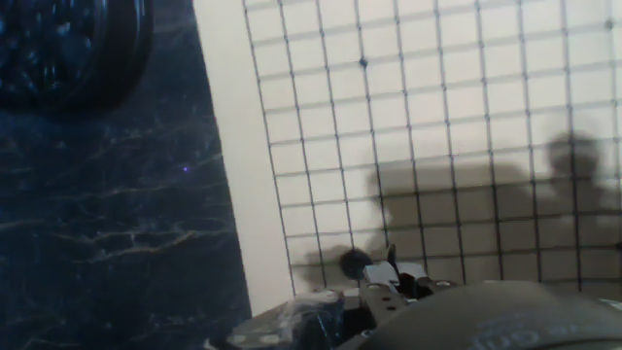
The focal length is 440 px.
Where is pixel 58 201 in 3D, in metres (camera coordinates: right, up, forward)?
(-0.186, -0.017, 0.318)

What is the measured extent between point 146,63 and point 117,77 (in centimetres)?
2.3

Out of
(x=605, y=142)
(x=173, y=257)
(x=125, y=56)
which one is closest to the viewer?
(x=605, y=142)

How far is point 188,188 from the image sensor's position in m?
0.298

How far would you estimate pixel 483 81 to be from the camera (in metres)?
0.254

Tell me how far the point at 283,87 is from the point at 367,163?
0.234 feet

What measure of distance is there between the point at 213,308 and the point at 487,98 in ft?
0.742

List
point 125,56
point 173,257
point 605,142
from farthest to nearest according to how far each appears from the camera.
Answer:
point 173,257 > point 125,56 > point 605,142

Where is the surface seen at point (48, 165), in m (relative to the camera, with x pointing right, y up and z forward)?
(-0.192, 0.009, 0.315)

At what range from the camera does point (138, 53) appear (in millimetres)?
287

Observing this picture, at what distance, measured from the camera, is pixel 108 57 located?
0.881 ft

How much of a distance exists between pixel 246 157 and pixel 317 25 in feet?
0.306

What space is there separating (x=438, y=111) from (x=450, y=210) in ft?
0.199

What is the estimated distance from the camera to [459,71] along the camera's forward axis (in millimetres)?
255

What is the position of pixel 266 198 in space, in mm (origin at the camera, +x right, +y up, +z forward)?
(-33, -14, 289)

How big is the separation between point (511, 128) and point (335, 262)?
13.5cm

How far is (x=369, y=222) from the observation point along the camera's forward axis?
27.9 cm

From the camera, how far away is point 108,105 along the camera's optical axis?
298mm

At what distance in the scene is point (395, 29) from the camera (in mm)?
258

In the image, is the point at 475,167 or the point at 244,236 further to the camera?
the point at 244,236

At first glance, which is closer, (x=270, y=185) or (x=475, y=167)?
(x=475, y=167)

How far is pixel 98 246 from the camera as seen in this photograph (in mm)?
318

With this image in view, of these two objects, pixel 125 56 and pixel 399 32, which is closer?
pixel 399 32
